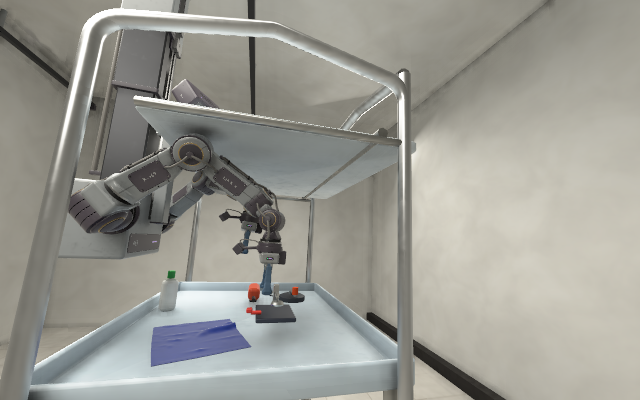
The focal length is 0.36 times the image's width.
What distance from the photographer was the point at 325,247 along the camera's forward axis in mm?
3413

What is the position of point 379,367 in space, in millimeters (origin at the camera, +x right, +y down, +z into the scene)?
(131, 370, 547)

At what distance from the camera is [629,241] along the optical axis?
1129mm

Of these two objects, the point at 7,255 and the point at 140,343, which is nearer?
the point at 140,343

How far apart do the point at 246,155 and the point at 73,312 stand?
328.6cm

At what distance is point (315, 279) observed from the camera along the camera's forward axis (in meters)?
3.32

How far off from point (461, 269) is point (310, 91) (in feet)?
7.30

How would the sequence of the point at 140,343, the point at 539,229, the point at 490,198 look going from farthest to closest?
the point at 490,198 → the point at 539,229 → the point at 140,343

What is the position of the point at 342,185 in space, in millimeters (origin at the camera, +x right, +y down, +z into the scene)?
(106, -68, 1167)

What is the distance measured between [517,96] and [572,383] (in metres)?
1.71

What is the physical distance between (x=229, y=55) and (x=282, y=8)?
716mm

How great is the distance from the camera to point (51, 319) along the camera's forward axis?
2576 mm

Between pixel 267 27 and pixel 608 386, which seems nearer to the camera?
pixel 267 27

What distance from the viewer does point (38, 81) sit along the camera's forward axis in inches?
89.28

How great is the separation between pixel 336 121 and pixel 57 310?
3.76 metres

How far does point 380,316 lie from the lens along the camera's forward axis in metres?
3.19

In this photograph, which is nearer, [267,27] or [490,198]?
[267,27]

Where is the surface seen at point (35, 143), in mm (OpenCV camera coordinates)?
(-2638, -524, 2294)

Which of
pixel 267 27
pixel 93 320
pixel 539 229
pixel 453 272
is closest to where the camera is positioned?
pixel 267 27

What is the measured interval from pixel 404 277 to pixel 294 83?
243.3cm

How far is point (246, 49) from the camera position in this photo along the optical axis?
209.5cm

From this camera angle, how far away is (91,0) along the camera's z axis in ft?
5.64

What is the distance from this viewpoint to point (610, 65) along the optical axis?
4.086ft
